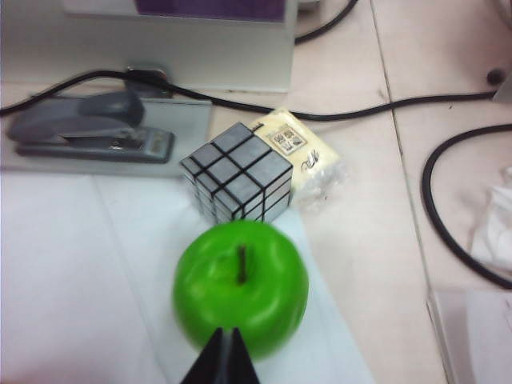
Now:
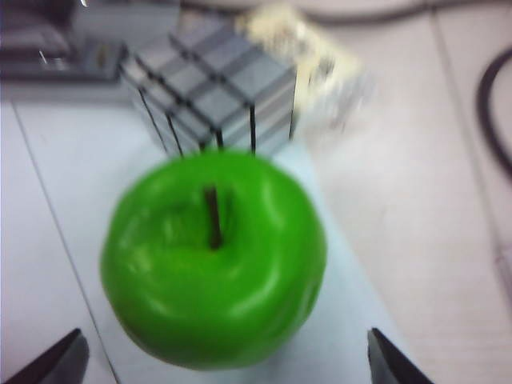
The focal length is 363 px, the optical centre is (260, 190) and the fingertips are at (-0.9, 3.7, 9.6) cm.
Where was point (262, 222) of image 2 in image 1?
[270, 268]
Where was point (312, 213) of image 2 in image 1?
[300, 262]
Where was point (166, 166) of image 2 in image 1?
[214, 231]
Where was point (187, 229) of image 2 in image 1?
[225, 271]
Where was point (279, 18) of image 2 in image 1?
[280, 122]
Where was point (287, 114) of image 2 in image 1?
[286, 192]
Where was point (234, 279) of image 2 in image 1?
[253, 301]
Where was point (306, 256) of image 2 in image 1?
[296, 288]
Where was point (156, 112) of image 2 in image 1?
[203, 192]
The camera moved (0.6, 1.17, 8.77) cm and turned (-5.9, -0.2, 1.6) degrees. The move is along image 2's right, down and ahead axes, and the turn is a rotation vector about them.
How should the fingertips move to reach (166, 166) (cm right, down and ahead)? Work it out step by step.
Same point in image 1: (214, 231)
Lens distortion: small
Without the rotation = (214, 231) rotated by (5.9, 0.2, -1.6) degrees = (216, 195)
Disparity in x = 216 - 166 = 50 px
Pixels from centre = 216 - 260 = -44 px
Depth = (focal length * move right - pixels from centre * move ahead) / disparity = (363 * 0.6 - (-44) * 8.77) / 50 = (217.8 - (-385.88)) / 50 = 603.68 / 50 = 12.1 cm
Right of the camera = (x - centre x) * depth / focal length = (166 - 260) * 12.1 / 363 = -3.1 cm
Down from the camera = (y - centre y) * depth / focal length = (166 - 190) * 12.1 / 363 = -0.8 cm
Offset = (right, down, depth) - fingertips = (-3.1, -0.8, 12.1) - (-0.9, 3.7, 9.6) = (-2.2, -4.5, 2.5) cm
Is that point where the fingertips would close? no
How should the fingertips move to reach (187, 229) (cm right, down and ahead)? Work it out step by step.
Same point in image 1: (225, 271)
Lens distortion: small
Without the rotation = (225, 271) rotated by (5.9, 0.2, -1.6) degrees = (229, 233)
Disparity in x = 229 - 187 = 42 px
Pixels from centre = 229 - 260 = -31 px
Depth = (focal length * move right - pixels from centre * move ahead) / disparity = (363 * 0.6 - (-31) * 8.77) / 42 = (217.8 - (-271.87)) / 42 = 489.67 / 42 = 11.7 cm
Right of the camera = (x - centre x) * depth / focal length = (187 - 260) * 11.7 / 363 = -2.4 cm
Down from the camera = (y - centre y) * depth / focal length = (229 - 190) * 11.7 / 363 = 1.3 cm
Offset = (right, down, depth) - fingertips = (-2.4, 1.3, 11.7) - (-0.9, 3.7, 9.6) = (-1.5, -2.4, 2.1) cm
Is that point where the fingertips would close? no
